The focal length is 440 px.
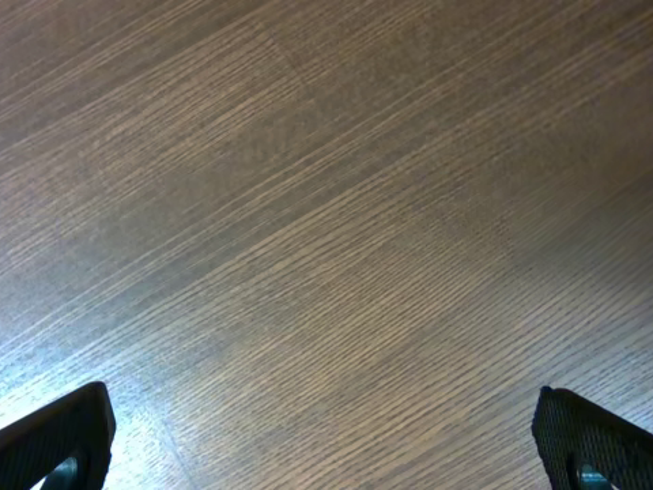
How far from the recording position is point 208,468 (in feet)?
0.781

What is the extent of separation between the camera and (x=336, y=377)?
0.238 m

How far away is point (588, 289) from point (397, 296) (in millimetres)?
102

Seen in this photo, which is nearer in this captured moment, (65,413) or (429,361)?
(65,413)

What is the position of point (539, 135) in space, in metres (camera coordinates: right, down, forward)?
(0.119, -0.061, 0.242)

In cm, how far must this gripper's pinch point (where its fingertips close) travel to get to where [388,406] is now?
15.3

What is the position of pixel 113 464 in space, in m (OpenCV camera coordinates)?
(-0.116, 0.120, 0.241)

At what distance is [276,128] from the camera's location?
25.1 centimetres

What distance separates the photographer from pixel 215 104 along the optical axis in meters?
0.255

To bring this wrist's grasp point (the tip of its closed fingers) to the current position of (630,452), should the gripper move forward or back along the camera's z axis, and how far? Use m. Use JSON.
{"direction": "back", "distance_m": 0.029}

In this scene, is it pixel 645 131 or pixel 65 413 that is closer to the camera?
pixel 65 413

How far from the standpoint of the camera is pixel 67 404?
8.0 centimetres

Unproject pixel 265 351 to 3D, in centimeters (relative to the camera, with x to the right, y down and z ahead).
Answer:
(-3.3, 5.8, 24.1)

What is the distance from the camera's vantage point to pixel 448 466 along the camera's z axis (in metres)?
0.231

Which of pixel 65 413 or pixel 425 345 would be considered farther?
pixel 425 345

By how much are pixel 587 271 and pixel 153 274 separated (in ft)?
0.781

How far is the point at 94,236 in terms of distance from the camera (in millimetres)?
252

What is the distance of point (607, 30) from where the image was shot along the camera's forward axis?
0.804ft

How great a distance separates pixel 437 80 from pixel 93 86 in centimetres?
20.0

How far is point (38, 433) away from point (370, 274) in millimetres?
184

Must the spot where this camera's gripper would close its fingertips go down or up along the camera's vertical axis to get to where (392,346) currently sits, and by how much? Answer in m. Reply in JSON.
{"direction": "down", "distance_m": 0.020}

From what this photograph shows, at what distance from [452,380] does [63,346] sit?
215 millimetres

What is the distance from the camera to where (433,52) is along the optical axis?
250mm

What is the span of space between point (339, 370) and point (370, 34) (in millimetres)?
191

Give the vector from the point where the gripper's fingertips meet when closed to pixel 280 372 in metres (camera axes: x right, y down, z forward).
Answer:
(-0.026, 0.034, 0.145)
